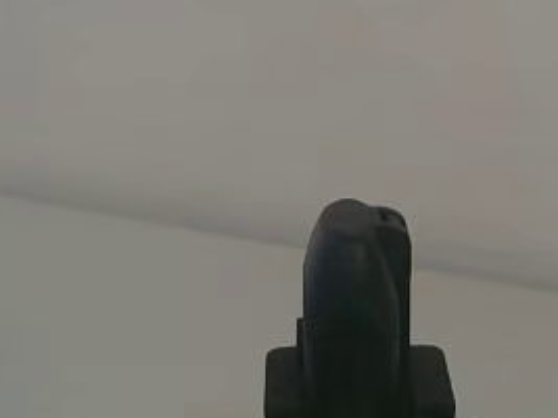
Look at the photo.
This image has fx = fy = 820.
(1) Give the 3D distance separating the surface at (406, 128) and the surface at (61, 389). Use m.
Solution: My estimate is 0.261 m.
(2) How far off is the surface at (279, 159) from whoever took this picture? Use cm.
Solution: Somewhere near 56.8 cm.
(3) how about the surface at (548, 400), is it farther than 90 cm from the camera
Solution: no
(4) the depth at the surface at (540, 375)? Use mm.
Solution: Looks like 432 mm.
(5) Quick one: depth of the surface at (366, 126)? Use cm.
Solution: Looks like 53.5 cm.
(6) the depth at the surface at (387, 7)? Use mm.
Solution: About 495 mm.
